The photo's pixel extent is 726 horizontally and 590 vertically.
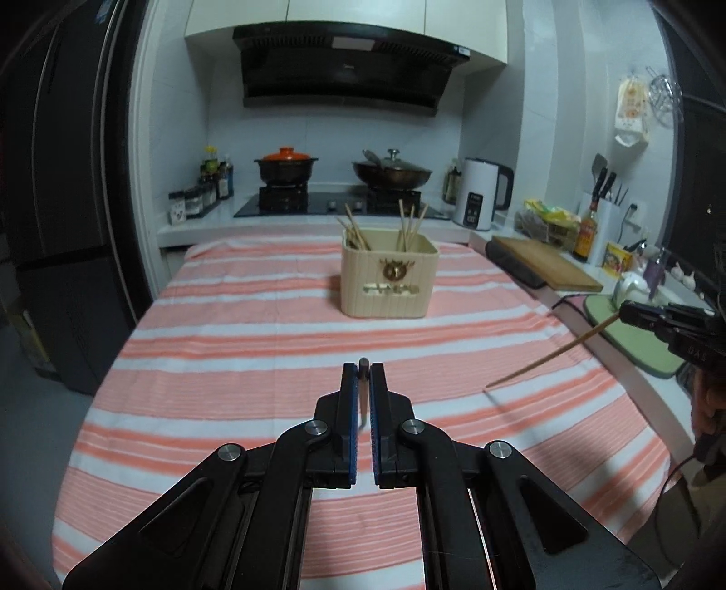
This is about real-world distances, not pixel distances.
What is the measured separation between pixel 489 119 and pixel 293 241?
1021 millimetres

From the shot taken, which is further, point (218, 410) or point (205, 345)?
point (205, 345)

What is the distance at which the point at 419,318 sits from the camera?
50.8cm

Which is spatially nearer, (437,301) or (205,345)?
(205,345)

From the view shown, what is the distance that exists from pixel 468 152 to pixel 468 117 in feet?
0.661

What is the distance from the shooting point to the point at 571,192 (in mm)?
801

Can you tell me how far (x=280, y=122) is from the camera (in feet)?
3.539

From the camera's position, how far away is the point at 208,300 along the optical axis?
499 millimetres

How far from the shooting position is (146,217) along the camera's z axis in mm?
622

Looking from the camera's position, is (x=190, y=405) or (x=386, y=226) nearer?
(x=190, y=405)

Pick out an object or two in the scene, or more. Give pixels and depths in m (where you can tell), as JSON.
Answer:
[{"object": "cream utensil holder", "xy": [389, 282], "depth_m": 0.462}, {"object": "stick", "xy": [547, 358]}, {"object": "white kettle", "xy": [480, 195], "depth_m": 0.824}]

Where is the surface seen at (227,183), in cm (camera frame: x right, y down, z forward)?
(-59.6, -52.3, 108.1)

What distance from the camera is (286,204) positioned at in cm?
95.7

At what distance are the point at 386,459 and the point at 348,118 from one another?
1.389 m

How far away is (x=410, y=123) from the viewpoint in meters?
1.172

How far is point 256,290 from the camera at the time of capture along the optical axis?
54.6 centimetres

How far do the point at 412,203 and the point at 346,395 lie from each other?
105.3cm

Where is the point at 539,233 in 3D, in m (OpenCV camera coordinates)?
(0.662, -0.244, 0.861)
